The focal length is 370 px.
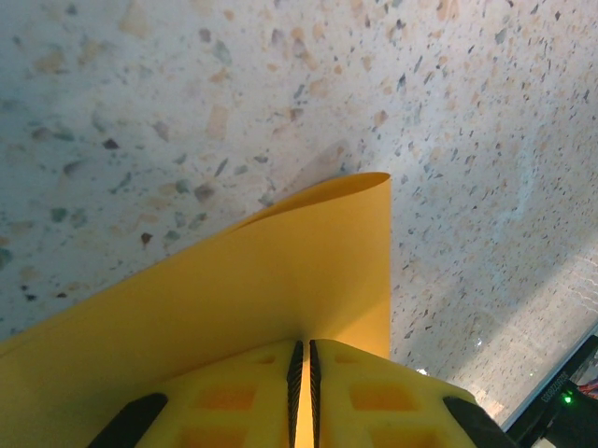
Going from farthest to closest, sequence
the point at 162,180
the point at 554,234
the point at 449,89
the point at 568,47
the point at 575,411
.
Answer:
the point at 575,411, the point at 554,234, the point at 568,47, the point at 449,89, the point at 162,180

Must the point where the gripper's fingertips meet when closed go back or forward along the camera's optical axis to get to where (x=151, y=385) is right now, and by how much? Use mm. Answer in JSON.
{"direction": "back", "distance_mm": 25}

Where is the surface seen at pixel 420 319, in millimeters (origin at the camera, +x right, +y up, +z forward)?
(43, -34, 129)

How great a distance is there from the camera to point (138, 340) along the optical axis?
63 millimetres

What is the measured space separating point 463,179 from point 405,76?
0.147ft

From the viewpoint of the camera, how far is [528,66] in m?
0.103

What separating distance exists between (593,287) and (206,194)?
361mm

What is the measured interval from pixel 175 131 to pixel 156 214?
1.3 centimetres

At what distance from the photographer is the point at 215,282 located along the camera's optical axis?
67mm

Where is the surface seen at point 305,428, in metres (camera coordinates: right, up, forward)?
(0.002, -0.060, 0.105)

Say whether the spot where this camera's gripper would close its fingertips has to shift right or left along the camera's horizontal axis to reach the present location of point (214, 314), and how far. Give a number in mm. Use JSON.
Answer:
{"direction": "left", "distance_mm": 18}

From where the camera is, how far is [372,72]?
0.071m

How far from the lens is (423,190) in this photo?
0.097 m

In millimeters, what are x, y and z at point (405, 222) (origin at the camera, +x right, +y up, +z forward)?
(29, 0, 99)

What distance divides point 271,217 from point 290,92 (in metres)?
0.023

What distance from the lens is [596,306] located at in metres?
0.348

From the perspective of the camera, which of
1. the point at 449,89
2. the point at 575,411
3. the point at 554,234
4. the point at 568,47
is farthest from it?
the point at 575,411

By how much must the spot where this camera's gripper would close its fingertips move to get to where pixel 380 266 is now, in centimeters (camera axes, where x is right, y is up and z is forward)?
(2.0, 2.3, 0.3)

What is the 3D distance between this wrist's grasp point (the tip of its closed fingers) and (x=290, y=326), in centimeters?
1.5

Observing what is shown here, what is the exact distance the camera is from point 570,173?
158mm

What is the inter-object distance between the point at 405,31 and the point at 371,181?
3.1 cm

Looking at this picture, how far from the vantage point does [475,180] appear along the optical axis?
0.111 meters

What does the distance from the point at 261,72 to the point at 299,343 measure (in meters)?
0.059

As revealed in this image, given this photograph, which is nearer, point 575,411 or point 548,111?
point 548,111

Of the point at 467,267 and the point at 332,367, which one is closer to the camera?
the point at 332,367

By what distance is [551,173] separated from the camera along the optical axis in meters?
0.145

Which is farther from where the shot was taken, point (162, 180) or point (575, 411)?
point (575, 411)
